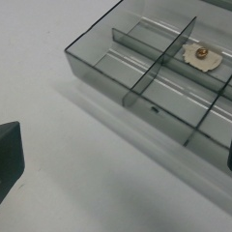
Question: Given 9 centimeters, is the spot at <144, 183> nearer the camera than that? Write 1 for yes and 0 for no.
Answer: 0

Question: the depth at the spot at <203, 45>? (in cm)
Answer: Estimated at 22.4 centimeters.

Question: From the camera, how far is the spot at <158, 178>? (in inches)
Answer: It's about 6.6 inches away.

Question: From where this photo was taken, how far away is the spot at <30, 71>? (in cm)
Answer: Roughly 22.5 centimeters from the viewpoint.

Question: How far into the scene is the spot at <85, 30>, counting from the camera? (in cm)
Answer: It's 25.1 centimeters away.

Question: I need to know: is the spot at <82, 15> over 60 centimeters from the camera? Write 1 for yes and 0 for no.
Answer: 0

